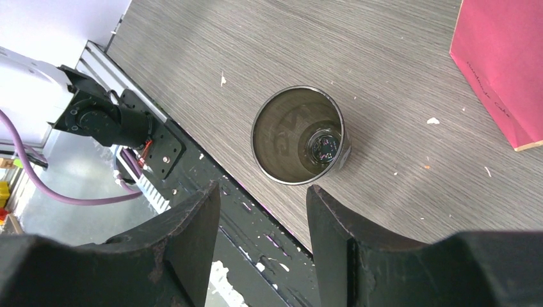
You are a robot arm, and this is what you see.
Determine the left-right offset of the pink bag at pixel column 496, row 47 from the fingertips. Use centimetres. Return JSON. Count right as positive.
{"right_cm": 15.1}

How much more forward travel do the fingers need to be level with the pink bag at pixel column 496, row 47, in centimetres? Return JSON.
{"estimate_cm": 8.5}

